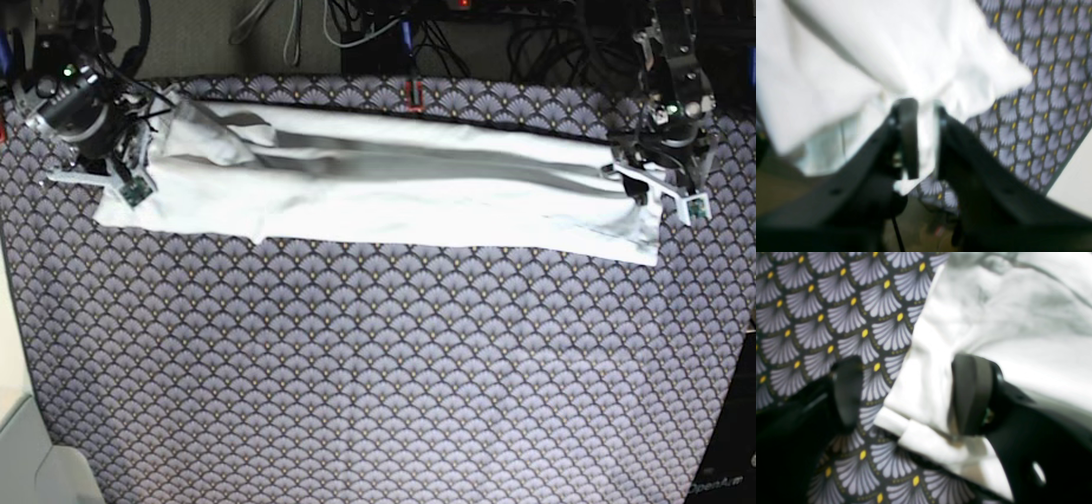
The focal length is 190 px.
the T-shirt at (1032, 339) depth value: 12.2 centimetres
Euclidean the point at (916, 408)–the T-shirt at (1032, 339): 8.3 centimetres
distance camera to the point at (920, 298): 14.1 centimetres
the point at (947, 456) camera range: 10.8 centimetres
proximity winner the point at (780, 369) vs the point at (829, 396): the point at (829, 396)
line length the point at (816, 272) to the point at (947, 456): 16.7 centimetres
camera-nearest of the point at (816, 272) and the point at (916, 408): the point at (916, 408)
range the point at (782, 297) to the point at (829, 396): 12.7 centimetres
